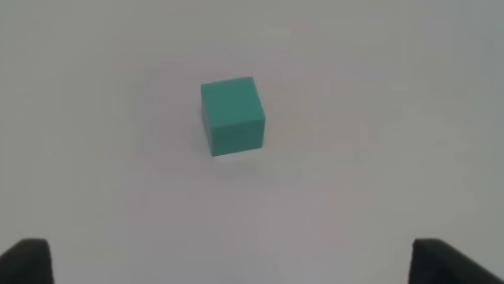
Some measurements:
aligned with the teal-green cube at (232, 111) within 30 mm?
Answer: no
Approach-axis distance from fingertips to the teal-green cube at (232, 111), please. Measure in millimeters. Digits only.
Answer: 255
